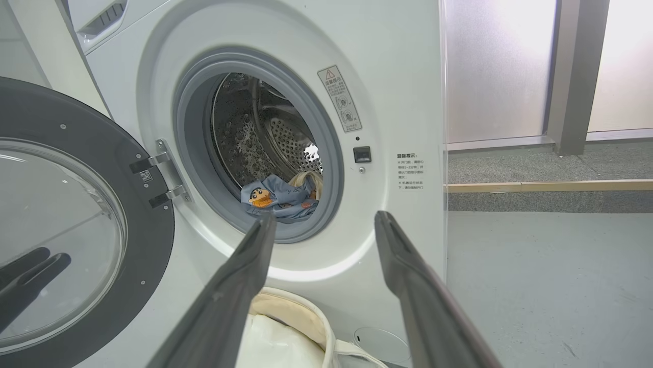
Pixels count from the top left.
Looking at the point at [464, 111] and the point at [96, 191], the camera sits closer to the point at [96, 191].
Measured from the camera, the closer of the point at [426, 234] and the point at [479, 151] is the point at [426, 234].
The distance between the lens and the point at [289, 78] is 32 cm.
